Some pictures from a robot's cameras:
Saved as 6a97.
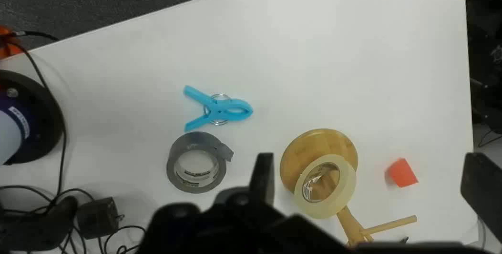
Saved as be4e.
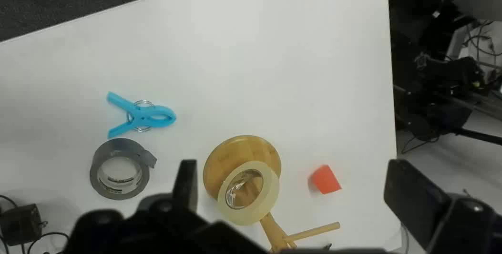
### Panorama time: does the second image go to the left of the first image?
no

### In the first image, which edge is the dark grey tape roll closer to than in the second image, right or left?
right

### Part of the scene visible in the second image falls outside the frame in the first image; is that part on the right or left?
right

